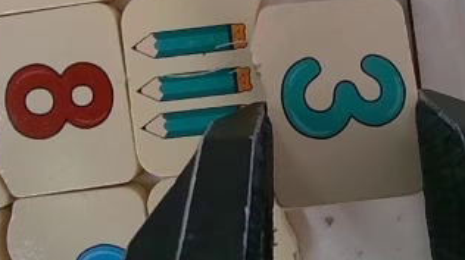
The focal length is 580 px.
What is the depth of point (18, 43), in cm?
11.2
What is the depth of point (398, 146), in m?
0.098
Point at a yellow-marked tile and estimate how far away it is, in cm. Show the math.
Pixel: (50, 62)
Edge pixels: (44, 12), (71, 190)
Size in the image = sqrt((71 - 44)**2 + (190 - 12)**2) = 180 px
Actual size ~ 3.5 cm
Distance = focal length * actual size / size in the image = 580 * 3.5 / 180 = 11.3 cm
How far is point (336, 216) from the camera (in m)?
0.113
